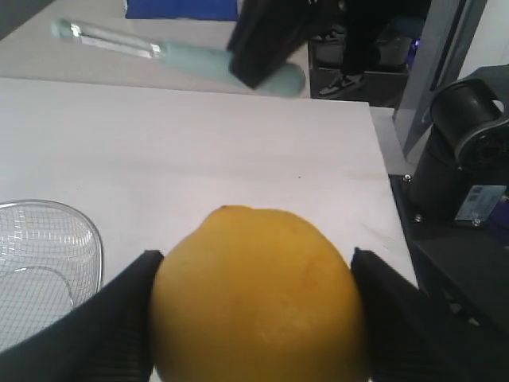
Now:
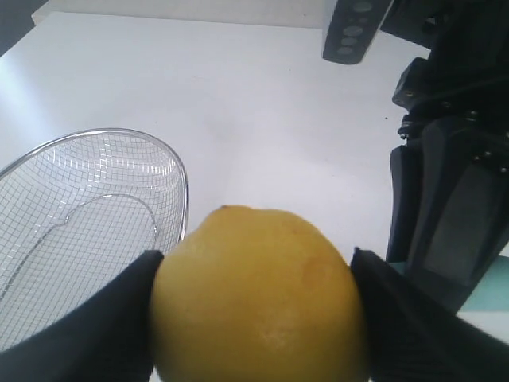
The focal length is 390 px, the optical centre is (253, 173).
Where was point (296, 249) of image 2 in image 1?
moved
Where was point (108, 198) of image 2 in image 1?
[22, 272]
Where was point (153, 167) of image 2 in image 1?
[71, 237]
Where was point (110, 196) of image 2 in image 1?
[24, 269]
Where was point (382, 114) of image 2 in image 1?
[296, 173]
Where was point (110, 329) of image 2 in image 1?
on the gripper
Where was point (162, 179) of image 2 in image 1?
[79, 249]
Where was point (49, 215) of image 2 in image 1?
out of view
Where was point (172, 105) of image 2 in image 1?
[96, 170]
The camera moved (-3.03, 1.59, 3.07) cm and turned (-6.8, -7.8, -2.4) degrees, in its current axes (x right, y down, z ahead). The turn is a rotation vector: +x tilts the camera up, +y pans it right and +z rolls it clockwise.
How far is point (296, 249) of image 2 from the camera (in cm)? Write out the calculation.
In image 1: it moved, so can't triangulate
Depth by eye ≈ 9.8 cm
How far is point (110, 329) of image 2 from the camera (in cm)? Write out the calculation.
In image 1: it moves with the camera, so can't triangulate
Depth by eye ≈ 7.7 cm
